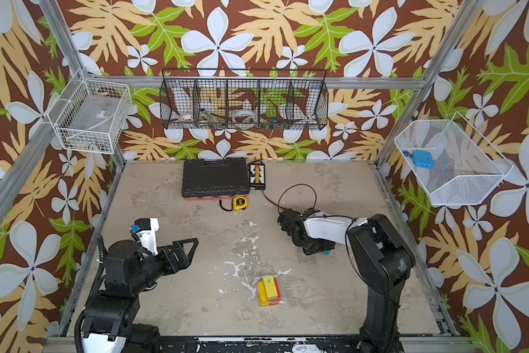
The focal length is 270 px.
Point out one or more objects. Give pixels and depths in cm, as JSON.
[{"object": "black base rail", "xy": [200, 352], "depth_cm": 76.1}, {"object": "black battery holder box", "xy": [257, 171], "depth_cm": 116.8}, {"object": "white wire basket", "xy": [94, 113], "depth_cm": 87.9}, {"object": "white mesh basket", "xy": [442, 157], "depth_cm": 88.3}, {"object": "blue object in basket", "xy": [421, 159], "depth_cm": 87.0}, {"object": "black wire basket", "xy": [283, 99], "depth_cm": 98.2}]
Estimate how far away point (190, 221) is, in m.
1.036
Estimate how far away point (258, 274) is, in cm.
90.2
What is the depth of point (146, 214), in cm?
105.2
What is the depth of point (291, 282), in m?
0.890
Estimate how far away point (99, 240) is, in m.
0.526
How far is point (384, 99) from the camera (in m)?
1.024
